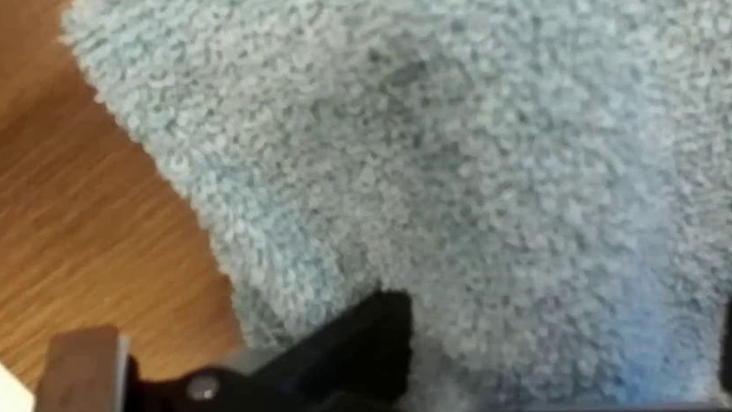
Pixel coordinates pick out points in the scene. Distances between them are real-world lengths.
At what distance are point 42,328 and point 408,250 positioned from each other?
8.3 centimetres

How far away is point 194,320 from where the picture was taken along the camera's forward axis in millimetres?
147

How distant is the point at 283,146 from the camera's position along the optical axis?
0.423 ft

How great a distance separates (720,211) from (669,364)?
1.37 inches

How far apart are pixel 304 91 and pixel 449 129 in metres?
0.028

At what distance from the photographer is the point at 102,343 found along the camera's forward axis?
10.7cm

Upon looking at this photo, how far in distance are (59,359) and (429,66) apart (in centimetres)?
7.6

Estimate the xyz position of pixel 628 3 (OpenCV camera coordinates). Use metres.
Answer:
(0.047, -0.036, 0.112)

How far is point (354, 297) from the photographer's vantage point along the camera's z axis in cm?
13.5

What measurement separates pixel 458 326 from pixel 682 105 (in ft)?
0.203

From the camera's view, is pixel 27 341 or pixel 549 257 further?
pixel 27 341

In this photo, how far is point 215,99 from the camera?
0.126 meters

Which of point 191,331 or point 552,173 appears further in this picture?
point 191,331

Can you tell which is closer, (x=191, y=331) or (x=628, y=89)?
(x=628, y=89)

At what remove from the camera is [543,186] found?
0.119 meters

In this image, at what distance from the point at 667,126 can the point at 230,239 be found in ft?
0.286

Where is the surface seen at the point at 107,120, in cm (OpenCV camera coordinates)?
(-5.1, -1.7, 13.7)

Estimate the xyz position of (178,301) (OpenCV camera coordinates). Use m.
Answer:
(-0.040, 0.020, 0.146)

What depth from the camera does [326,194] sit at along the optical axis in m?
0.133

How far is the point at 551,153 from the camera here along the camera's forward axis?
117mm

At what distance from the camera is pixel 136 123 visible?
0.130m
